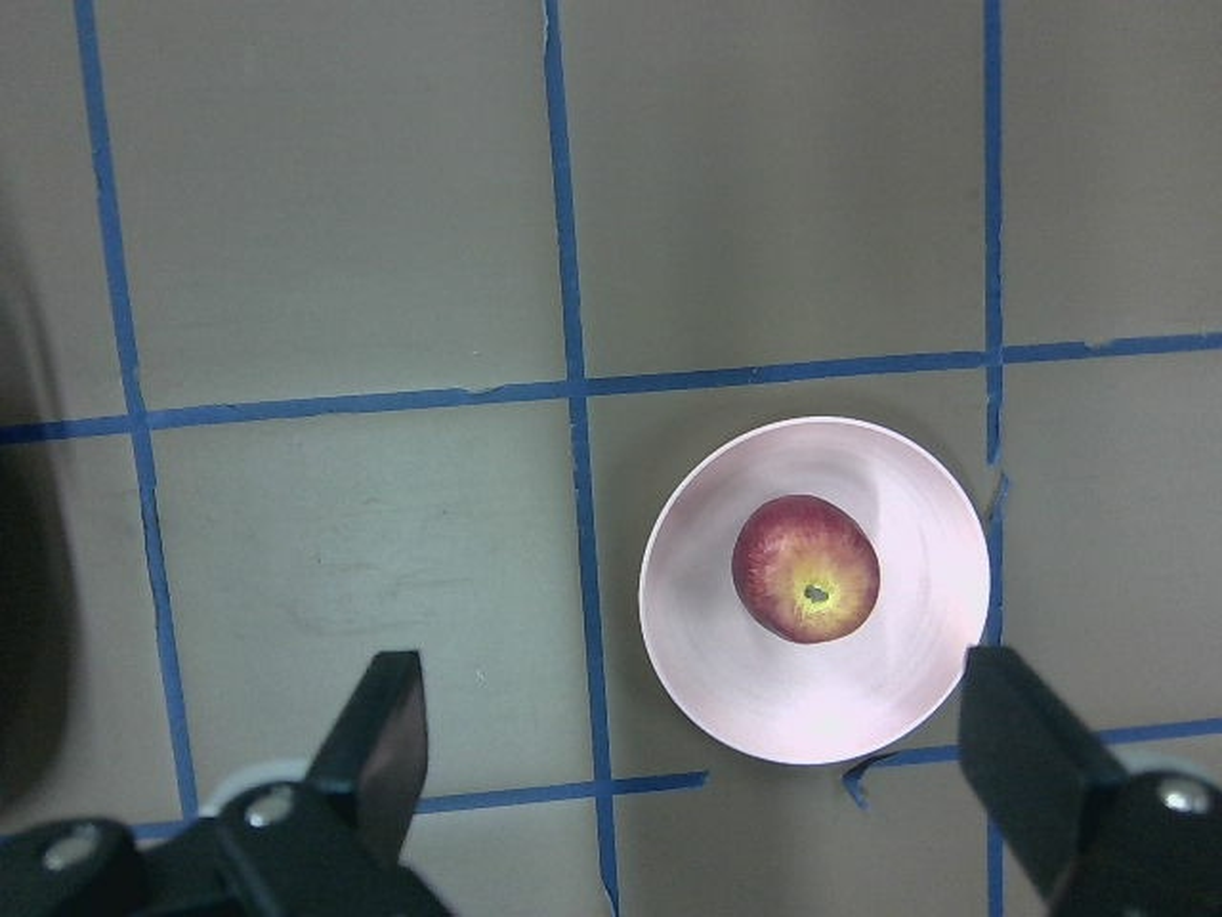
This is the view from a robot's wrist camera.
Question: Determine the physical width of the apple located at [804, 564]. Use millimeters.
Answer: 75 millimeters.

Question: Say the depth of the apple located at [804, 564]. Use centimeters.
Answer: 43.9 centimeters.

